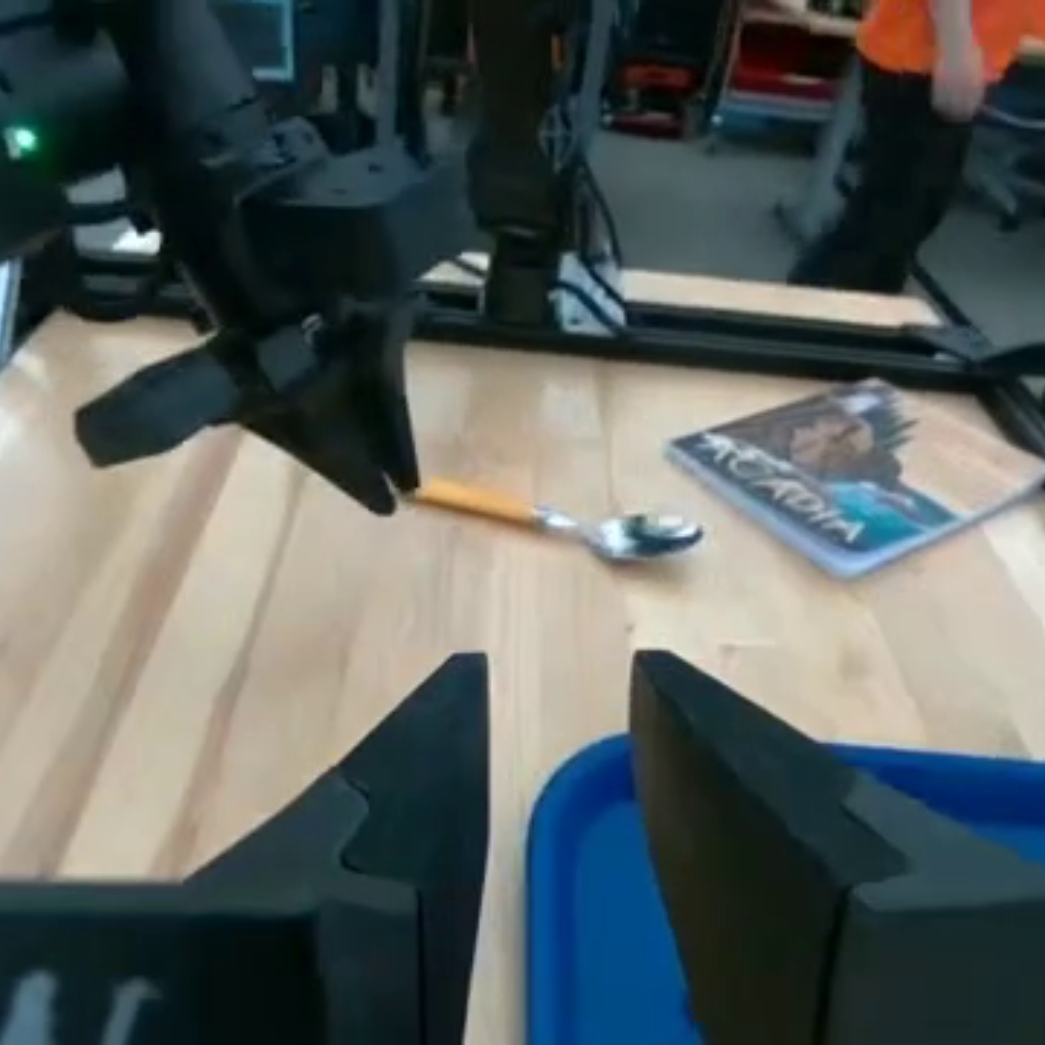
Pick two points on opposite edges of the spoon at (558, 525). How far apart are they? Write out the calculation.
True size ≈ 15.6 cm
Opposite edges: (423, 504), (690, 546)
Size in pixels = √((690 - 423)² + (546 - 504)²) = 270 px
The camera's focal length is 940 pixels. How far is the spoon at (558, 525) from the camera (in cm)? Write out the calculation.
Depth = focal length × true size / size in pixels = 940 × 15.6 / 270 = 54.3 cm
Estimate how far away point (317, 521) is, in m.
0.534
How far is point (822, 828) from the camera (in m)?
0.064
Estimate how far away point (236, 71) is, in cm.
30.5
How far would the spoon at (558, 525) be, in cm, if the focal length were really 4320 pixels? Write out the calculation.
Depth = focal length × true size / size in pixels = 4320 × 15.6 / 270 = 249.6 cm
